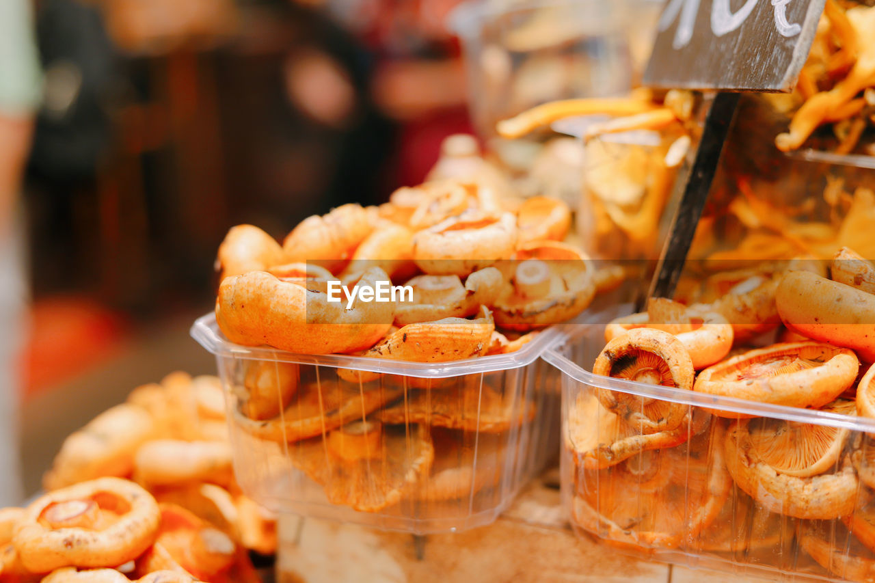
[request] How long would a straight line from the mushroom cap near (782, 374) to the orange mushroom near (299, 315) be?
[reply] 186mm
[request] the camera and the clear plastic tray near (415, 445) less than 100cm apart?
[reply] Yes
